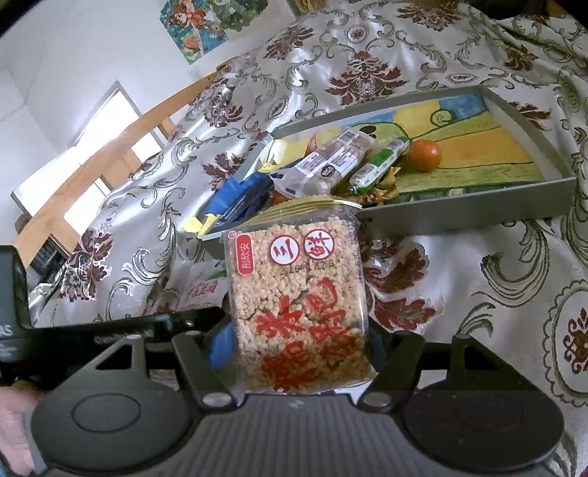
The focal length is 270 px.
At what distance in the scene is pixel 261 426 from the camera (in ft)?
0.155

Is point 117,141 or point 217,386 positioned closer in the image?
point 217,386

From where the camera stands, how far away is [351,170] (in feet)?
0.782

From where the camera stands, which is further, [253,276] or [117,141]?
[117,141]

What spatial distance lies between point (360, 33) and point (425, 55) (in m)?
0.179

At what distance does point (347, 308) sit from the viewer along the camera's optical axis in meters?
0.120

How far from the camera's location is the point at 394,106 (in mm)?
346

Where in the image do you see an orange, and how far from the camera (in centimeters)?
[425, 155], 22.9 centimeters

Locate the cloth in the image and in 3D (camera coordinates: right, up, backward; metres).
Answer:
[478, 279], at (0.127, -0.017, -0.161)

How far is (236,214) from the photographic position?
0.275 meters

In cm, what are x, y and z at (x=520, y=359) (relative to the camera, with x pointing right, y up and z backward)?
(13.0, -6.1, -11.1)

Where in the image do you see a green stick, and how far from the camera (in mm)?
(379, 165), 222 mm

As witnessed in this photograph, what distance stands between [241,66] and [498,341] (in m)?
1.078

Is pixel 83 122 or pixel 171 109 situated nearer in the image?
pixel 171 109

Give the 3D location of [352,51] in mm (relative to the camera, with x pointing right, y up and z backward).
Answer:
(125, 464, -484)

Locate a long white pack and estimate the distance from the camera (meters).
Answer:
[331,161], 0.238 meters

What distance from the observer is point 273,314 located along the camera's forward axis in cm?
12.4

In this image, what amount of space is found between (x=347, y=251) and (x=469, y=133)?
26.6 centimetres

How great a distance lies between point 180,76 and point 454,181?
139.4cm

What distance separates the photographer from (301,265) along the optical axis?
0.418ft

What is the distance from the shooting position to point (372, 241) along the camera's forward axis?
21.5 centimetres

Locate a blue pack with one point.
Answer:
(239, 195)

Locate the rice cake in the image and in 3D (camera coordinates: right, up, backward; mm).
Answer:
[298,308], at (0, -25, -123)
